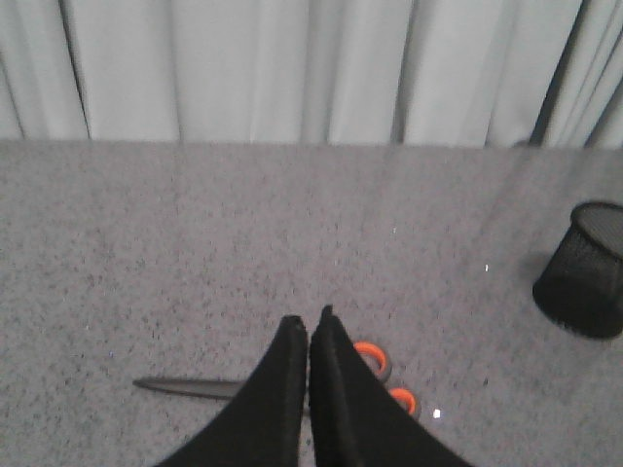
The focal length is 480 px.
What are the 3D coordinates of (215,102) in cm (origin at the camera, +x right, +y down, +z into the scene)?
(-11.9, -13.8, 59.3)

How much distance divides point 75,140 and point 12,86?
3.27 inches

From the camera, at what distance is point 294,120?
0.62m

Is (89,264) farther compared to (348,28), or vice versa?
(348,28)

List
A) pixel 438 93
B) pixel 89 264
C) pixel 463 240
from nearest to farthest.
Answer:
pixel 89 264, pixel 463 240, pixel 438 93

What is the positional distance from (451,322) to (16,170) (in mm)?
465

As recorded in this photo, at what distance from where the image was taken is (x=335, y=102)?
2.045ft

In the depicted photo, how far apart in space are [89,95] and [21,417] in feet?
1.18

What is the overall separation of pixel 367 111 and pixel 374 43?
9.1cm

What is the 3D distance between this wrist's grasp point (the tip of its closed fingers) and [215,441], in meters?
0.05

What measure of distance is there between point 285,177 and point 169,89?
0.17m

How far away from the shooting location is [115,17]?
49.8 cm

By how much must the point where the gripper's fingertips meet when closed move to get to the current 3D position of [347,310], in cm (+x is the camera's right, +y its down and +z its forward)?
(3.1, 5.1, 30.2)

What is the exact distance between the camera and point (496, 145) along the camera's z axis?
76.1 centimetres

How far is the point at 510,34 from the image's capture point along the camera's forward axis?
614 mm

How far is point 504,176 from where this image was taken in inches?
25.43

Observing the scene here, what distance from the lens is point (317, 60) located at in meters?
0.60

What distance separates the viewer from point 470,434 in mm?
342

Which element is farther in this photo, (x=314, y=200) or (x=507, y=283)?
(x=314, y=200)

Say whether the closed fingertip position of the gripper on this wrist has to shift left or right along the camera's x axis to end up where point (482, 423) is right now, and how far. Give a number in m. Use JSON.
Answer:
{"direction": "right", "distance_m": 0.123}

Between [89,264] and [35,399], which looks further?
[89,264]

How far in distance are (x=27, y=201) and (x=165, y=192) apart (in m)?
0.13

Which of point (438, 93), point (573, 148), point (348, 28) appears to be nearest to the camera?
point (348, 28)

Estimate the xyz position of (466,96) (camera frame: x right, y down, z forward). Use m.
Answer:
(0.207, -0.157, 0.646)

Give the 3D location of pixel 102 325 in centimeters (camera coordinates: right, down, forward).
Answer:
(-16.1, 8.6, 37.2)

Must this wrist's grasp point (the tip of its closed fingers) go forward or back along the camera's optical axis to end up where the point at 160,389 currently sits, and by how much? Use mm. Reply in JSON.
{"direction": "forward", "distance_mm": 218}

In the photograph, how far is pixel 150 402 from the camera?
1.078ft
